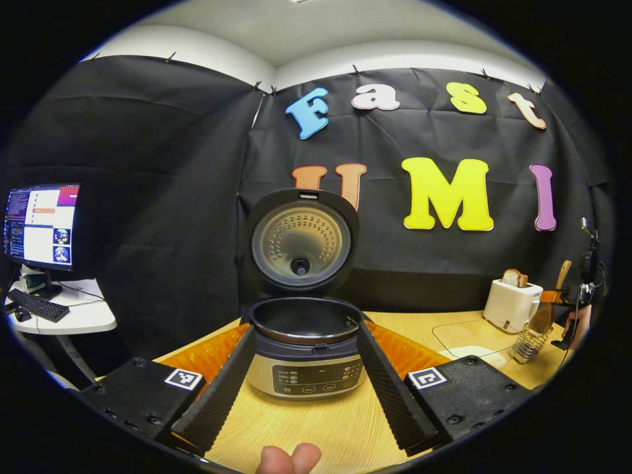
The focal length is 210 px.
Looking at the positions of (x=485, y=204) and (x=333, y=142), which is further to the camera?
(x=333, y=142)

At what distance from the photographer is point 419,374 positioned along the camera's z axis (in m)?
0.06

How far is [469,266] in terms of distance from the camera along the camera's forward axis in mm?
563

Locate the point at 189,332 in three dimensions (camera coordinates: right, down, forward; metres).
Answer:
(-0.579, 0.502, 0.740)

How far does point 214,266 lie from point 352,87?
1.18 m

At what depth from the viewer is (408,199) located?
0.67m

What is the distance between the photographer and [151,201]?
61.8cm

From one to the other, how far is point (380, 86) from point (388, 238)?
795mm

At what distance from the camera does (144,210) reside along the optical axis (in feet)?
1.97

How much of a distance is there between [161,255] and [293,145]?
0.81 meters

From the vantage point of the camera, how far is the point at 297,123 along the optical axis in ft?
2.93

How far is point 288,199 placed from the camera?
352 millimetres

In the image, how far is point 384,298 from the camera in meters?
0.70

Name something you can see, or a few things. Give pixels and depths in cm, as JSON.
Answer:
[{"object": "rice cooker", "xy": [305, 342], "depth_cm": 24.3}]

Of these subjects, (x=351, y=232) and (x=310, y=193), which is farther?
(x=351, y=232)

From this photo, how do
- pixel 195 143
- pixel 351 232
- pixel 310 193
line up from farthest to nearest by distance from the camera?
pixel 195 143 → pixel 351 232 → pixel 310 193

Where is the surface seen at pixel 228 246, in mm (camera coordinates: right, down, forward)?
(-410, 50, 913)

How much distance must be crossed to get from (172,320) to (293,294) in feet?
2.29
